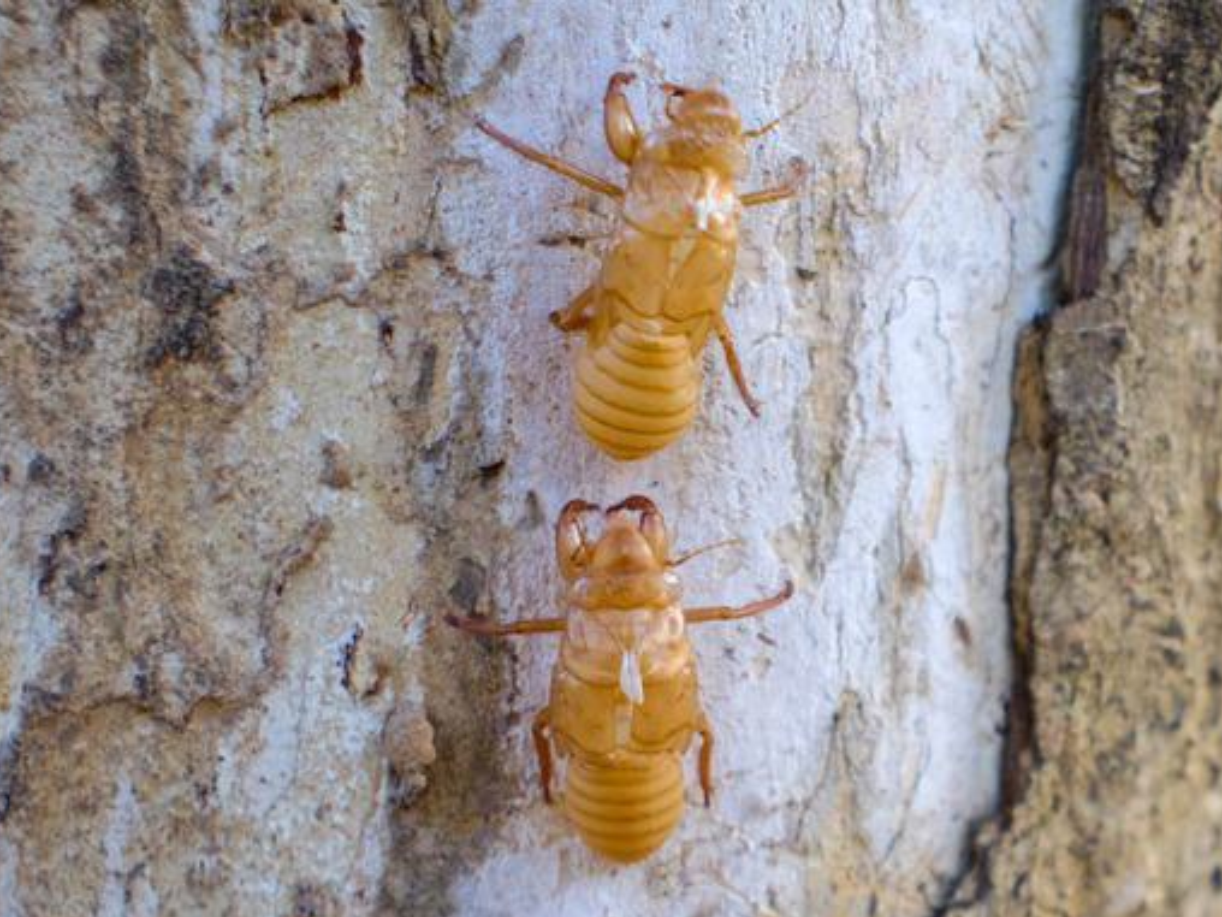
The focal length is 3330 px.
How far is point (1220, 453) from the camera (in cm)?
30.2
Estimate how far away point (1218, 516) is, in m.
0.303
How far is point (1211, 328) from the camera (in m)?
0.299
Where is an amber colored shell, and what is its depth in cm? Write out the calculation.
Location: (655, 309)
Edge pixels: (617, 456), (693, 172)
Size in the image = √((693 - 617)² + (456 - 172)²) = 294 px
Actual size ≈ 2.4 cm
Distance = focal length × actual size / size in the image = 3330 × 2.4 / 294 = 27.2 cm
